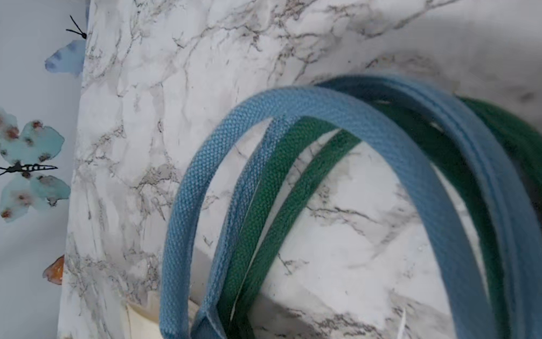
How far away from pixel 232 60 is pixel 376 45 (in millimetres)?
119

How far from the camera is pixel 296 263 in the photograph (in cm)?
20.6

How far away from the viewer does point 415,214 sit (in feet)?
0.526

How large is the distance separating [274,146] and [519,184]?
111 mm

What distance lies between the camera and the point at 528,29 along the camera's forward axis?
14.0cm

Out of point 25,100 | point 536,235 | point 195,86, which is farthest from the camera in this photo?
point 25,100

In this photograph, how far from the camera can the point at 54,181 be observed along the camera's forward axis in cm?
57.6

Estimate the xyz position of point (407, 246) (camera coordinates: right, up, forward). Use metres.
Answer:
(0.062, -0.033, 0.160)

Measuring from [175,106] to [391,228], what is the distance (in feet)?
0.744

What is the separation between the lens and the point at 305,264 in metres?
0.201

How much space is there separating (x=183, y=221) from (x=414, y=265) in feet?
0.377

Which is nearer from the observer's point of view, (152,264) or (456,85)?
(456,85)

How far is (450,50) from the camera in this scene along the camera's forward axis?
160 mm

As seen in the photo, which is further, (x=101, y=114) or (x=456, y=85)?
(x=101, y=114)

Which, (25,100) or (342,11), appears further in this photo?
(25,100)

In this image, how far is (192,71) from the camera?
31.4cm

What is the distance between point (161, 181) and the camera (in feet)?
1.099

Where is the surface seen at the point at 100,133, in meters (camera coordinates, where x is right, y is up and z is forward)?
(-0.207, 0.037, 0.457)

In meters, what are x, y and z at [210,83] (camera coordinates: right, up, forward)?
(-0.046, 0.060, 0.292)

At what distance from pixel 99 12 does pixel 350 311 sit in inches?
18.77

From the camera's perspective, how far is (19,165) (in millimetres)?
546

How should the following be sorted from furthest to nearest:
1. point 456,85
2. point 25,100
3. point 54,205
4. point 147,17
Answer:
point 54,205 → point 25,100 → point 147,17 → point 456,85
